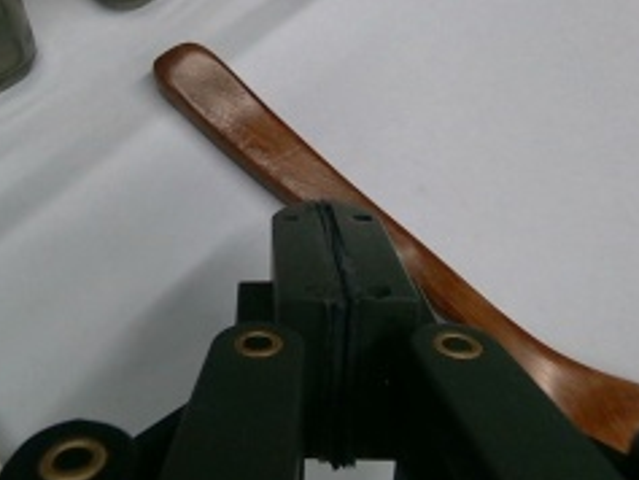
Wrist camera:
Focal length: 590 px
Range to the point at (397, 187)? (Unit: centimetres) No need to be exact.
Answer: 15 cm
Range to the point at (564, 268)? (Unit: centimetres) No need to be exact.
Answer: 15 cm
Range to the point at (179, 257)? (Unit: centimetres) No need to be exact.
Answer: 13 cm
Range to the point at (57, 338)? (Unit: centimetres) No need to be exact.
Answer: 11 cm
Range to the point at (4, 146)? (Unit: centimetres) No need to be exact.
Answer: 13 cm
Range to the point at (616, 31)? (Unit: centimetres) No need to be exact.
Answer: 19 cm
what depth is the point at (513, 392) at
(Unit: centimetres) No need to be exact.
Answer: 6 cm
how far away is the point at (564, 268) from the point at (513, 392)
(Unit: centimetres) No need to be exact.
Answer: 9 cm
